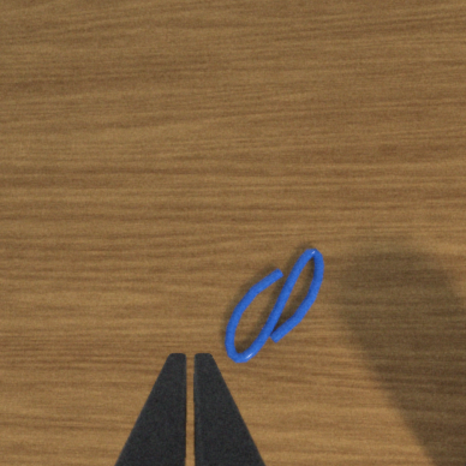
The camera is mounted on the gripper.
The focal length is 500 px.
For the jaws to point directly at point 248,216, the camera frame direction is up.
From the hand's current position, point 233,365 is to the right.
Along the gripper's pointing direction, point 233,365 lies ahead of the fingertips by 21 cm.
